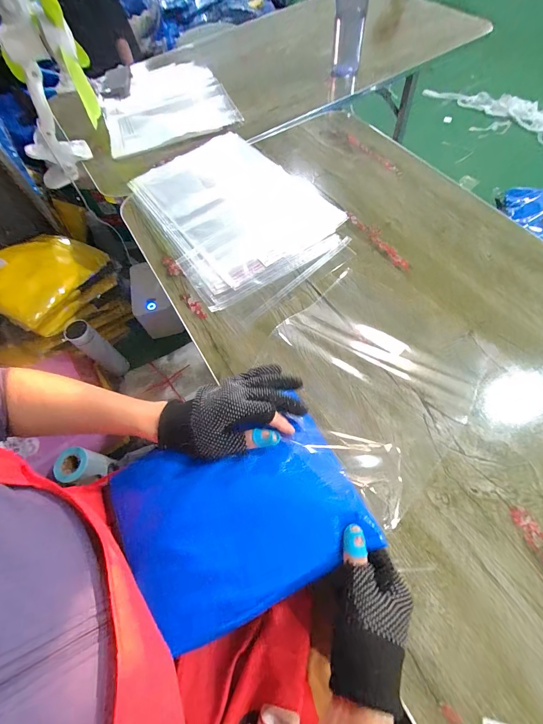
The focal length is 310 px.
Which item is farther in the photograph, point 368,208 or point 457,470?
point 368,208

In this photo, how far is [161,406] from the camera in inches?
13.86

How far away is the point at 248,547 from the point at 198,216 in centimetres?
59.0

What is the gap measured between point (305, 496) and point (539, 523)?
0.272 m

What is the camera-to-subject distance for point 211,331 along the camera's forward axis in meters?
0.499

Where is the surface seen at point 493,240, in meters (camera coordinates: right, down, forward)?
(0.386, -0.211, 0.548)

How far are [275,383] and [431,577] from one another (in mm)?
267

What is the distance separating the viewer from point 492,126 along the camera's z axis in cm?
149.5

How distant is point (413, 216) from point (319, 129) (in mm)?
377

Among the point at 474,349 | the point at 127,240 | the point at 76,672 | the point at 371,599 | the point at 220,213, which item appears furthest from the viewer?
the point at 127,240

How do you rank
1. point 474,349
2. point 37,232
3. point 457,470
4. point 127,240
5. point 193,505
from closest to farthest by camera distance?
point 193,505, point 457,470, point 474,349, point 37,232, point 127,240

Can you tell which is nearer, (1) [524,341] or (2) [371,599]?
(2) [371,599]

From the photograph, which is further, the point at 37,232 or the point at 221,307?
the point at 37,232

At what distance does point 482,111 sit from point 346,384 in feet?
6.345

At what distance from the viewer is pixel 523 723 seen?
0.931 feet

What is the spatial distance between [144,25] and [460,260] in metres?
1.929

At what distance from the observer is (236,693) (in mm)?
335

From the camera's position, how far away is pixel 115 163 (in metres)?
0.749

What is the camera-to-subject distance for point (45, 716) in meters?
0.153

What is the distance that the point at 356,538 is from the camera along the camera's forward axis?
0.974 ft

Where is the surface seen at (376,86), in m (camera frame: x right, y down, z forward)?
(0.315, -0.826, 0.943)

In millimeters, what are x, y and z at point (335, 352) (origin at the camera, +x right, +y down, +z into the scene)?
(91, -14, 449)

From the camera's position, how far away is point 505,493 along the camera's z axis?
368 millimetres
